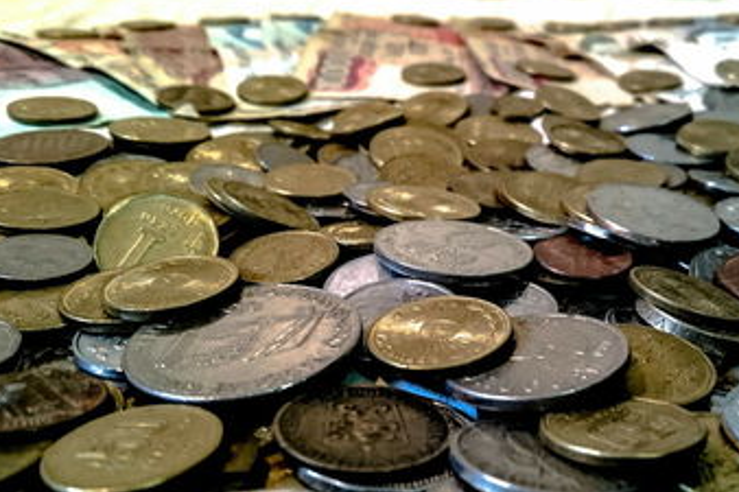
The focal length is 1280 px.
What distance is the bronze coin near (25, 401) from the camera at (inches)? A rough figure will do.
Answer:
6 in
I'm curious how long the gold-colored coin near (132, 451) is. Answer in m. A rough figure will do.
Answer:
0.02 m
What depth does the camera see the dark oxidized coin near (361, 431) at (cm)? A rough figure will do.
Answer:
16 cm
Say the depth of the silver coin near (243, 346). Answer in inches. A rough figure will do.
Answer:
7 in
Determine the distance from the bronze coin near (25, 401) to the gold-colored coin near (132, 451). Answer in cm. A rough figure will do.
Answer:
2 cm
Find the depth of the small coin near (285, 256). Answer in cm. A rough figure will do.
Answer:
20 cm
